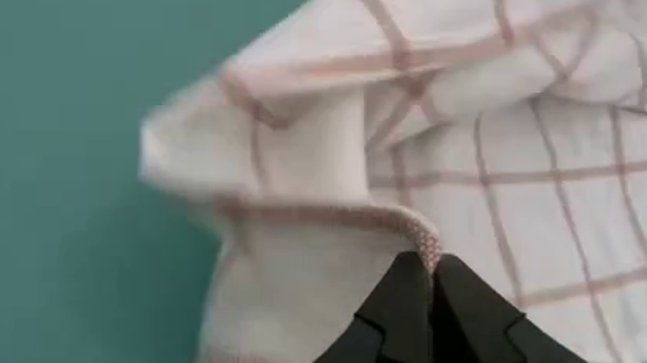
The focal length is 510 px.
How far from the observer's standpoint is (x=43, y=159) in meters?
0.176

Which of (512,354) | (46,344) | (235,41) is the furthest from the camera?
(235,41)

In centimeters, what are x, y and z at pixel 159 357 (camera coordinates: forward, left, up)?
(16.6, 5.2, -5.6)

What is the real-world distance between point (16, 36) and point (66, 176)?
0.055 metres

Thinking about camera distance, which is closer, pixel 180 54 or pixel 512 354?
pixel 512 354

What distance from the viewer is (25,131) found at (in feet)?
0.582

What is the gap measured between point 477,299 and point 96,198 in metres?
0.142

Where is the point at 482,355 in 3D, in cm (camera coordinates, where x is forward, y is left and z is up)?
(6.1, -2.0, -2.2)

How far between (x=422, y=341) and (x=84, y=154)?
153 millimetres

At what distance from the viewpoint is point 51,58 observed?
0.622 ft

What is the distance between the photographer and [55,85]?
0.612 ft

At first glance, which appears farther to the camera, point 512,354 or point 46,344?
point 46,344

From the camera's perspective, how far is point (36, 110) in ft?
0.594

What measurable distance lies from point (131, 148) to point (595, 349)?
0.720 ft

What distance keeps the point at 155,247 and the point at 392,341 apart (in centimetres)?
13.1

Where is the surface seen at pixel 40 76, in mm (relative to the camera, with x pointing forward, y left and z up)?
(186, 98, 37)

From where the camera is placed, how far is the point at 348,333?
2.69 inches

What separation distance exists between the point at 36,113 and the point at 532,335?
0.574 feet

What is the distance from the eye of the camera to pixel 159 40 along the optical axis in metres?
0.208

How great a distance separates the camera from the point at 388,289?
0.082 metres

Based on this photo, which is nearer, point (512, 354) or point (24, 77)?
point (512, 354)

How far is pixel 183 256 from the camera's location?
181 mm

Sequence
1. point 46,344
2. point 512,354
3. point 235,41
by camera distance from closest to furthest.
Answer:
point 512,354
point 46,344
point 235,41
